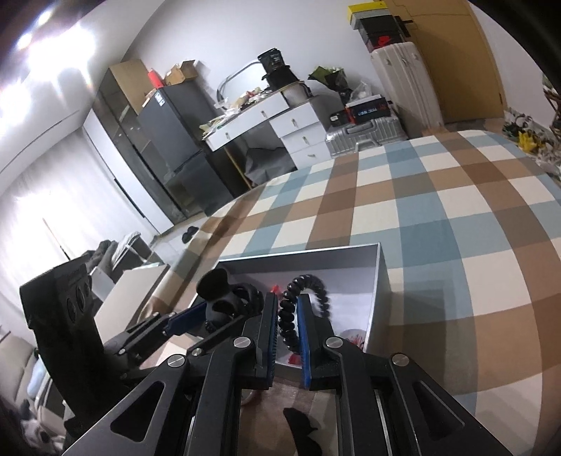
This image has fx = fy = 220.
Input: need distance the spot at x=208, y=247 to the box at x=380, y=281
(in inches)
Output: 15.6 in
Input: Can you tell how far the box at x=380, y=281 is from the camera in inches?
Output: 5.3 in
Input: dist the spot at x=106, y=304 to the spot at x=196, y=221 in inches?
Output: 80.6 in
